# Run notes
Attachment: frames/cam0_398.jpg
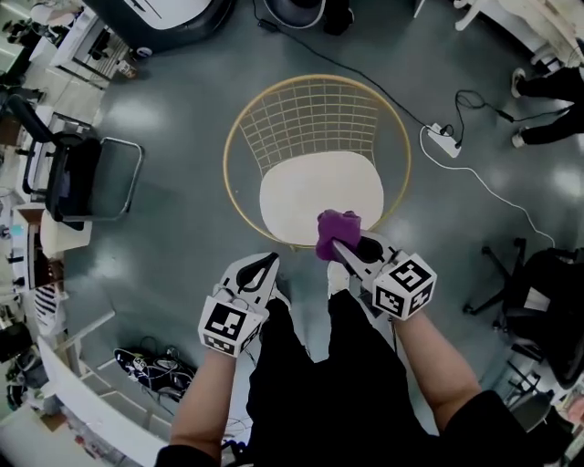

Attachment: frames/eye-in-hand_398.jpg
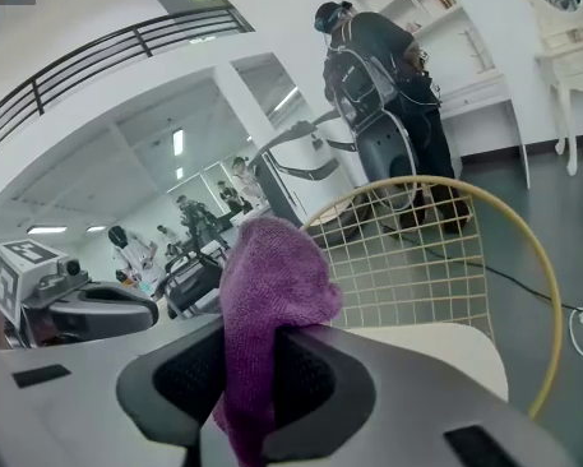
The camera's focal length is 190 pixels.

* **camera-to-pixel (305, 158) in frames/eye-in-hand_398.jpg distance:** 1.50 m
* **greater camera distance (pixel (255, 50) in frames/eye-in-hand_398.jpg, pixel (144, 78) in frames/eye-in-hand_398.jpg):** Pixel (255, 50) in frames/eye-in-hand_398.jpg
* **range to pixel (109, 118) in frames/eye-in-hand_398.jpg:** 1.35 m
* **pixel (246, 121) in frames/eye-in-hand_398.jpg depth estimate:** 2.18 m
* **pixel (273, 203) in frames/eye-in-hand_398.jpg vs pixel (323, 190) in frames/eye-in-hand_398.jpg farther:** Pixel (273, 203) in frames/eye-in-hand_398.jpg
